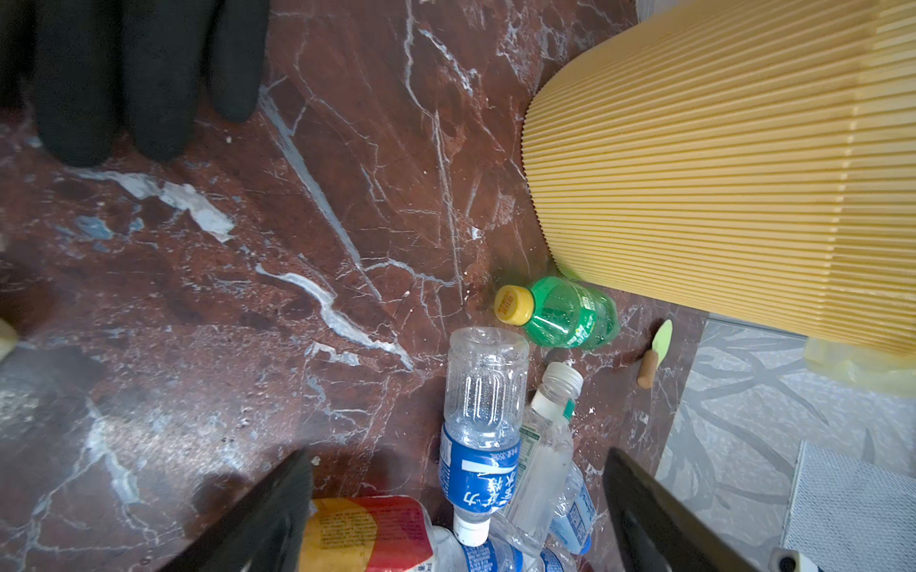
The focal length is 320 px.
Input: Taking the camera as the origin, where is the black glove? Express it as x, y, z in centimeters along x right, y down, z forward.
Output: (-13.0, -8.4, 12.5)
